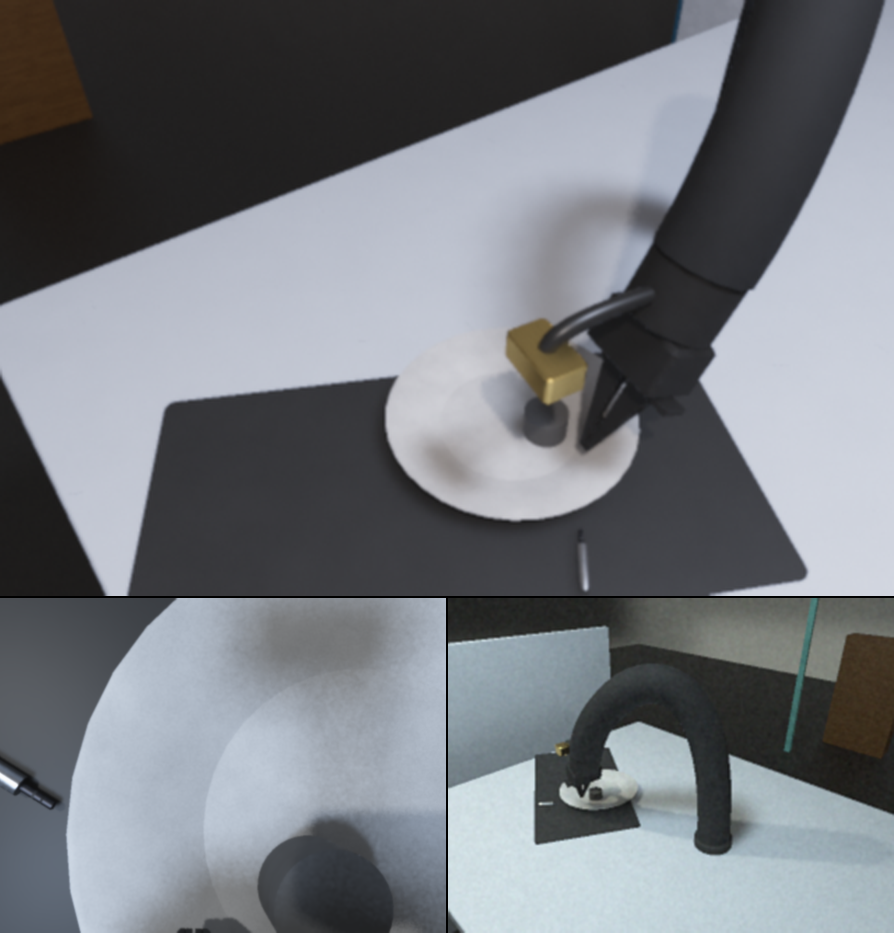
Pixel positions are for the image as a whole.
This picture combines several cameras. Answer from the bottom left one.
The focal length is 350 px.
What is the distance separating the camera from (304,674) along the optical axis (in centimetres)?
13.7

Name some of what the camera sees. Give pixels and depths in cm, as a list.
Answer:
- plate [288, 759]: 13.6 cm
- cylinder [324, 889]: 11.3 cm

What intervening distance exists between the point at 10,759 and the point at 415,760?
0.507 ft

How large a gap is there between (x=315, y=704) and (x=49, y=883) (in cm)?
12.1

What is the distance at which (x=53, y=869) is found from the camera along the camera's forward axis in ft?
0.424

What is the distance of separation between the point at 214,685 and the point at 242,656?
0.047ft

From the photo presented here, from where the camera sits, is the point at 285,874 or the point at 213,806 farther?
the point at 213,806

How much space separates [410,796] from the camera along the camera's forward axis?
14.2 centimetres

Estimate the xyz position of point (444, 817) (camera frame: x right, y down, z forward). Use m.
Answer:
(0.085, 0.020, 0.143)

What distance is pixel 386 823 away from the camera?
0.141 metres

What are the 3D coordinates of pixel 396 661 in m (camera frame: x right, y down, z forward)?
(0.066, -0.039, 0.140)

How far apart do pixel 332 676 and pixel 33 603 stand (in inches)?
4.60

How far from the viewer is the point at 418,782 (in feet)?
0.467

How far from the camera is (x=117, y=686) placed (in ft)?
0.378

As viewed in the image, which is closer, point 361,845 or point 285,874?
point 285,874

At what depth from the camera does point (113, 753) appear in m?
0.117

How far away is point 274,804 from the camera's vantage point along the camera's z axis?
136 millimetres
